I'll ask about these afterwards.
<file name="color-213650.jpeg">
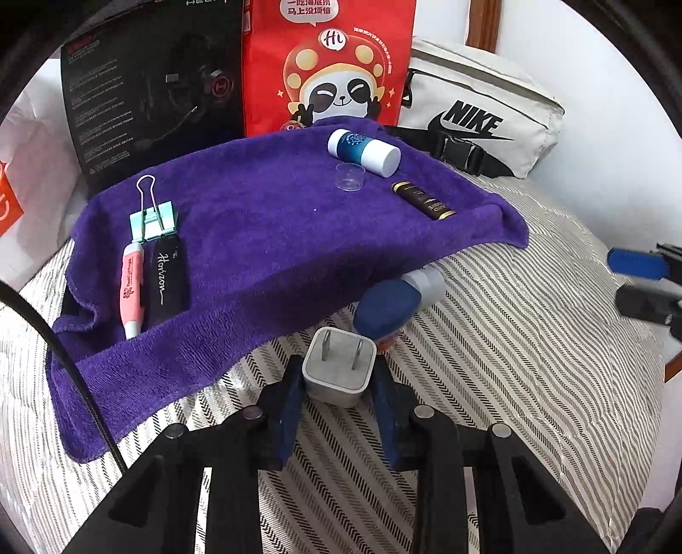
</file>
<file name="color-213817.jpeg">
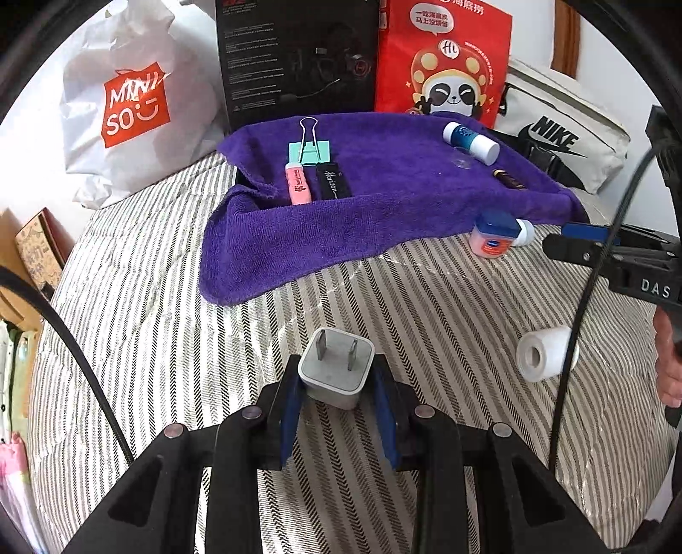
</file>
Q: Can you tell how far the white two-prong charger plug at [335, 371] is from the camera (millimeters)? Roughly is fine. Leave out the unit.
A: 101
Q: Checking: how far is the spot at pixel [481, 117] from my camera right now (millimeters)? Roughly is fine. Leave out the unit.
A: 321
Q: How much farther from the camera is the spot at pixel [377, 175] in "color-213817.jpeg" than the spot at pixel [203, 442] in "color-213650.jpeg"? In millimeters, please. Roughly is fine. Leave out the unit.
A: 163
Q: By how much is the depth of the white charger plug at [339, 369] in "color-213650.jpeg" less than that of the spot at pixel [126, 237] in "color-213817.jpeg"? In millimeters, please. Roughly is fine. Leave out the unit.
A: 93
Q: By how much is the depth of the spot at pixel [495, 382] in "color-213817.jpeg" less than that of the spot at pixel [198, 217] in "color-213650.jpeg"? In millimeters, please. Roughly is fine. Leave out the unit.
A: 72
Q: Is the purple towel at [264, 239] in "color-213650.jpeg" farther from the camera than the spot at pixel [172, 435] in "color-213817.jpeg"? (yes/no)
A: yes
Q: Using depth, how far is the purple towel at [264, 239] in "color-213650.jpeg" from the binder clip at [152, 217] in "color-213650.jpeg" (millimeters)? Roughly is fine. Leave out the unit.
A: 101
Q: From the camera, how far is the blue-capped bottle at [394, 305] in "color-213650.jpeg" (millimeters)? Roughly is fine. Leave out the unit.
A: 116
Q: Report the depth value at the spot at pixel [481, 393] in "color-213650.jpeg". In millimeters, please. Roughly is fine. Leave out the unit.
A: 123
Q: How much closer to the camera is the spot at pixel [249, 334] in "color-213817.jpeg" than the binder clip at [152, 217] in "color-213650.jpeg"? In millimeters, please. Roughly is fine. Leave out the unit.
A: 28
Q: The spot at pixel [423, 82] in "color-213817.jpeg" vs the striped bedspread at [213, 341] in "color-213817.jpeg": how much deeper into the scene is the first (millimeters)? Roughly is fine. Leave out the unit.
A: 129
